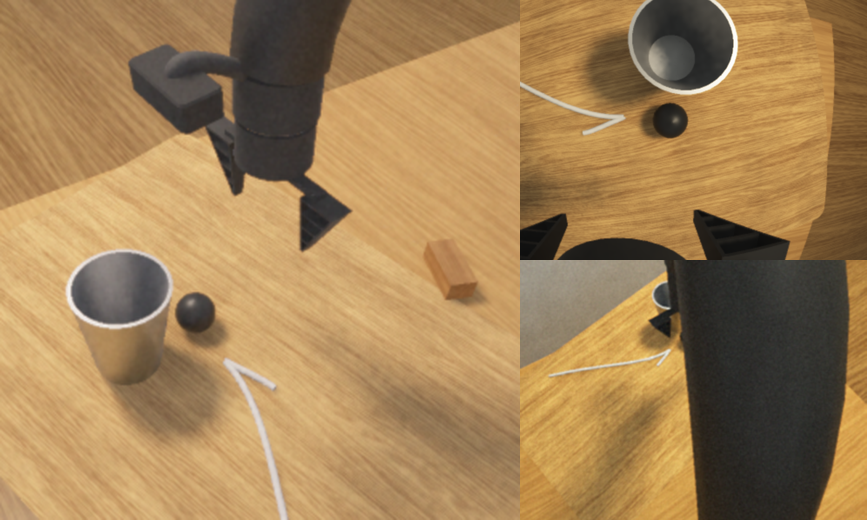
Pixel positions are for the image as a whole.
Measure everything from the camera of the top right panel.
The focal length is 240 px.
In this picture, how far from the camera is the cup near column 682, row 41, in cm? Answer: 26.7 centimeters
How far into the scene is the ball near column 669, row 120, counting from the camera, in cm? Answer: 24.2 centimeters
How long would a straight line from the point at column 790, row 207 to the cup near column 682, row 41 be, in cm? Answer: 28.8 centimeters
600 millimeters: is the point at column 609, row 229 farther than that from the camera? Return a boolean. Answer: False
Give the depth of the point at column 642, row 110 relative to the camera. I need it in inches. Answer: 10.8 inches
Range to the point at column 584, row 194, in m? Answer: 0.276 meters
